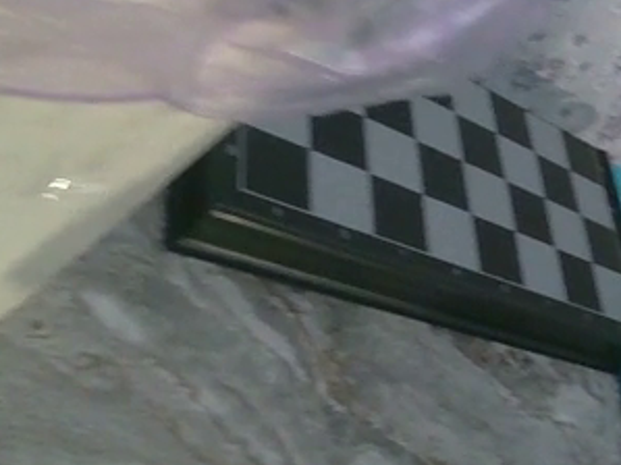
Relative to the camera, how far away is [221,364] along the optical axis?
391 millimetres

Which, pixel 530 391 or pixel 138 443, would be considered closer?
pixel 138 443

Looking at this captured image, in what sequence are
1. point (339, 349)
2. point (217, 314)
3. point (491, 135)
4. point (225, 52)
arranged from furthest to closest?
point (491, 135) → point (339, 349) → point (217, 314) → point (225, 52)

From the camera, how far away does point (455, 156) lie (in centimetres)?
51.0

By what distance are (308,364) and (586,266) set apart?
23.1 centimetres

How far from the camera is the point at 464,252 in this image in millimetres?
471

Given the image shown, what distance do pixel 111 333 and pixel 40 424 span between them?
5.0 cm

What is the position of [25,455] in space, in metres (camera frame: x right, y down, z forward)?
(-0.106, 0.084, 0.324)

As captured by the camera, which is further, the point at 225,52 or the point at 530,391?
the point at 530,391

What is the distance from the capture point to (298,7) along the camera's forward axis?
144 mm

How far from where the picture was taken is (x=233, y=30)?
0.477ft

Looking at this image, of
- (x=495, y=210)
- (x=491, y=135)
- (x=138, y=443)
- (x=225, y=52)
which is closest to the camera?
(x=225, y=52)

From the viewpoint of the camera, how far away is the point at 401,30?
0.535ft

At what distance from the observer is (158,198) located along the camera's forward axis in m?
0.413

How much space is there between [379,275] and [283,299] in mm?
52

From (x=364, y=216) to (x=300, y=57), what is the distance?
0.911ft

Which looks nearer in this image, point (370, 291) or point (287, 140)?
point (287, 140)

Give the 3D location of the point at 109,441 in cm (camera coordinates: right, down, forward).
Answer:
(-8.0, 8.4, 34.4)

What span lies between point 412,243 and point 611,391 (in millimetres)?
226

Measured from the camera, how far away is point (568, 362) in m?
0.550

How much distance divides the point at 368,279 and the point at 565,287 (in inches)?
6.04

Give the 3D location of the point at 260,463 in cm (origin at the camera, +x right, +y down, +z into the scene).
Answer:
(-2.2, 10.5, 37.8)

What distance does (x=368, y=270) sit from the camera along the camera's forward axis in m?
0.431
